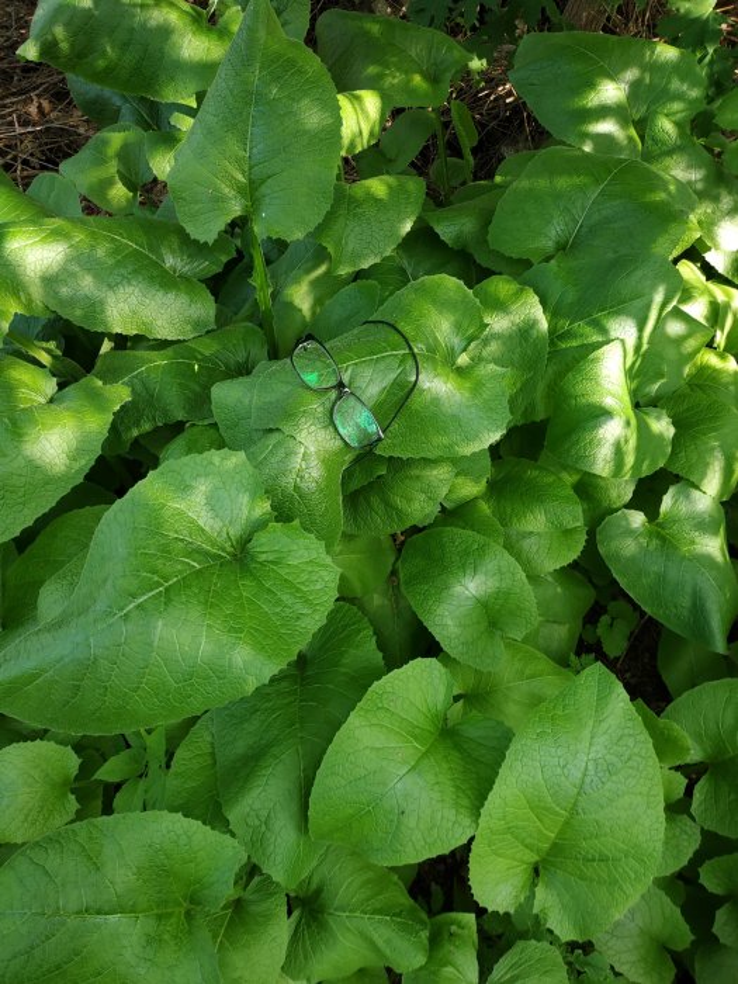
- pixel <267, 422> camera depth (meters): 1.2
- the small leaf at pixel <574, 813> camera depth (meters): 1.2
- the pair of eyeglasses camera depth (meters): 1.3
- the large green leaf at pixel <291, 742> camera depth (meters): 1.2
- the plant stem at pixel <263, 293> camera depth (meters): 1.4
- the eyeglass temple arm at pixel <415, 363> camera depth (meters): 1.3
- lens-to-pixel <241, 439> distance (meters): 1.3
